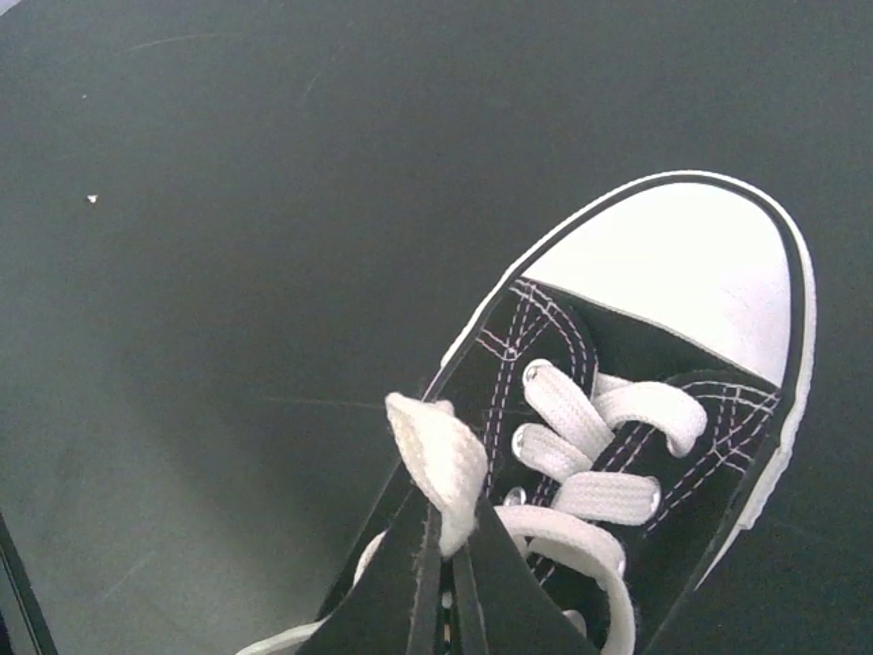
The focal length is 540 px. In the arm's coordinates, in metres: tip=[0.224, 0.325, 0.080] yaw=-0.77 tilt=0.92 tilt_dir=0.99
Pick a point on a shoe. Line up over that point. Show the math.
Shoe: at (629, 375)
Going straight down, the gripper lands at: (446, 515)
Gap right in the image ≈ 0.037 m
Gap up in the image ≈ 0.033 m
Image right, in the arm's axes = (cos(yaw), sin(yaw)) = (cos(-0.77), sin(-0.77)) = (0.718, -0.696)
Image up, in the arm's axes = (-sin(yaw), cos(yaw)) = (0.696, 0.718)
Move = gap right × image right + gap up × image up = 0.037 × (0.718, -0.696) + 0.033 × (0.696, 0.718) = (0.050, -0.002) m
Goal = tip + move = (0.224, 0.325) + (0.050, -0.002) = (0.274, 0.323) m
Length of the move = √(0.050² + (-0.002)²) = 0.050 m
Lined up before moving (within 0.02 m)? 0.050 ≥ 0.02, so no
